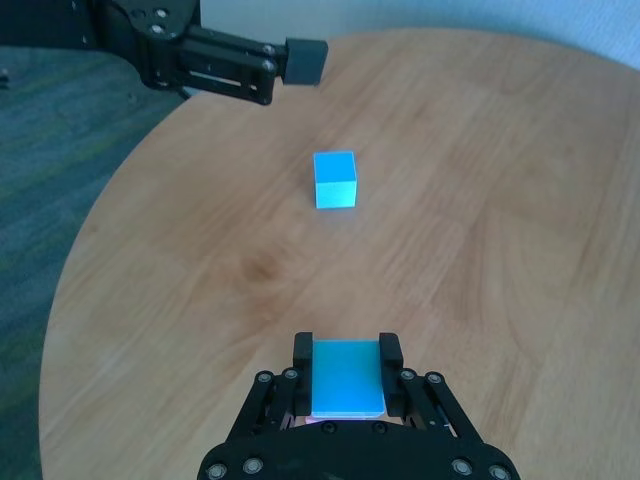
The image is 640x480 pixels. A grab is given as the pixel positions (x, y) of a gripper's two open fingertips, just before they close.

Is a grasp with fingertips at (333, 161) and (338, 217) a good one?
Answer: Yes

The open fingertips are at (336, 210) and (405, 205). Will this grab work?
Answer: No

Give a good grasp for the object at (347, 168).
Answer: [[301, 189], [367, 186]]

